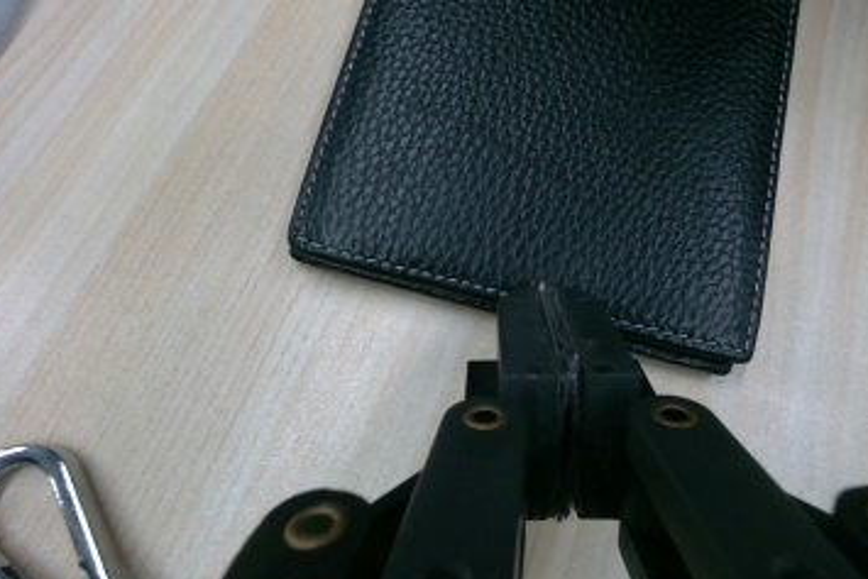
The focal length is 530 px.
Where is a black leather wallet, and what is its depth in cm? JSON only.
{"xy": [548, 142], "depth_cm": 12.2}
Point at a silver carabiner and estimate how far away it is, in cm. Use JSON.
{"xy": [33, 455], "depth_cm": 10.4}
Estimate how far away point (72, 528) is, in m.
0.100
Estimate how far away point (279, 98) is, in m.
0.131
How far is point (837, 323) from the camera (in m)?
0.121
